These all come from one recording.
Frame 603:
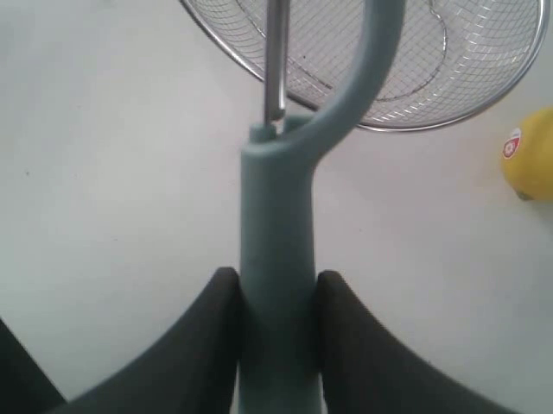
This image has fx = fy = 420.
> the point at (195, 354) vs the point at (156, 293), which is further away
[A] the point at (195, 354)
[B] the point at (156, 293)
B
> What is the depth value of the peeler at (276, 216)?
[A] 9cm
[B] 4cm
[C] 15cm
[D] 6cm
A
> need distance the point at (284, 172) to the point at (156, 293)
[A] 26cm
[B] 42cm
A
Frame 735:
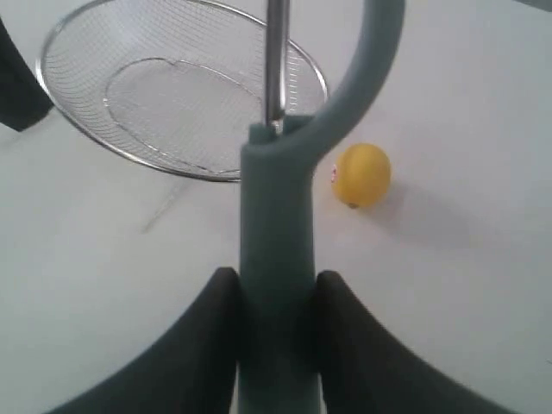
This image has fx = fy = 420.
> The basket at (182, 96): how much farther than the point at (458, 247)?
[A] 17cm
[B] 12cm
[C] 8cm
C
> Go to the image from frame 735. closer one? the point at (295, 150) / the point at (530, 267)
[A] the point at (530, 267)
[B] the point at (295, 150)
B
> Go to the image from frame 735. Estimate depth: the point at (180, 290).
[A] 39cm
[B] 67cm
A
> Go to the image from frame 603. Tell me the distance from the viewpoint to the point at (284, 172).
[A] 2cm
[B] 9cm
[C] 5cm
B
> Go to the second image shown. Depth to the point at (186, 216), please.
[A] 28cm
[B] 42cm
B
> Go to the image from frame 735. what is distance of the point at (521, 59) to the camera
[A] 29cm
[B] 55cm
B
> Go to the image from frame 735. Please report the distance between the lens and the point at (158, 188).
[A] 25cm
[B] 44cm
B
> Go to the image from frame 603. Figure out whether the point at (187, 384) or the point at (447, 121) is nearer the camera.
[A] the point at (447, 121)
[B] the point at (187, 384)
B
